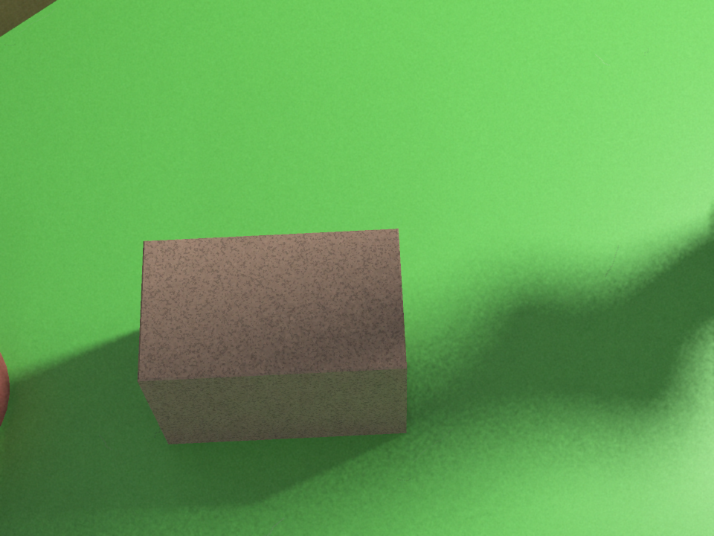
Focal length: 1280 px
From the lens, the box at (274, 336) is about 0.567 metres away.
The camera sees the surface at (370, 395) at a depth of 0.586 metres.
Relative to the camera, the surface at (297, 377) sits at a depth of 0.564 metres.
